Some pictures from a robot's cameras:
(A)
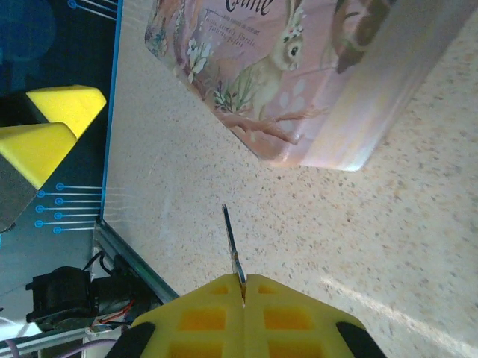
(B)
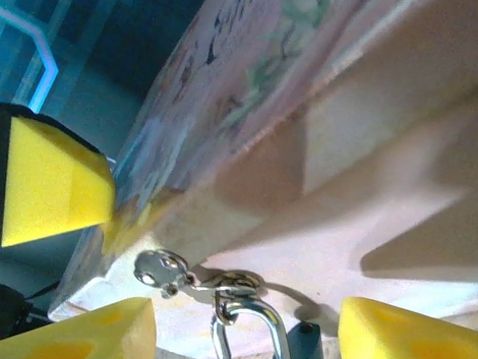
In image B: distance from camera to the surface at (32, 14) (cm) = 61.7
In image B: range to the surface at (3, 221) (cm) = 17.2
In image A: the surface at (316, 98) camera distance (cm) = 13.5
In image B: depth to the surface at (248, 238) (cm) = 9.3
